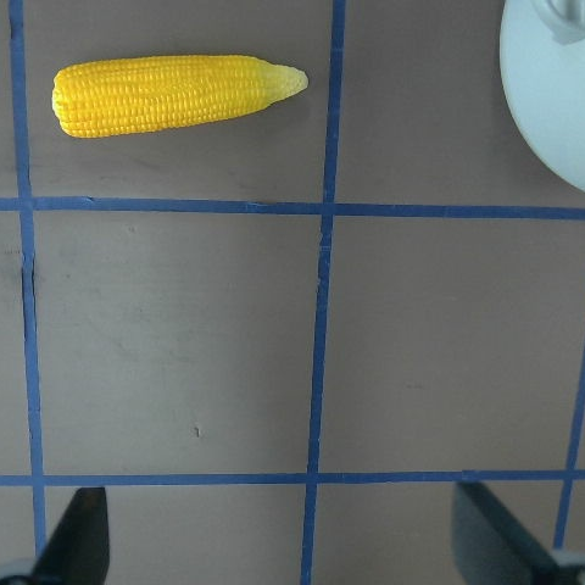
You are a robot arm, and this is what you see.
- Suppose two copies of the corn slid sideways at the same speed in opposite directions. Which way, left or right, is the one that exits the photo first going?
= left
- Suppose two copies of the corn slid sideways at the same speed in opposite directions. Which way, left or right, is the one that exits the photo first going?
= left
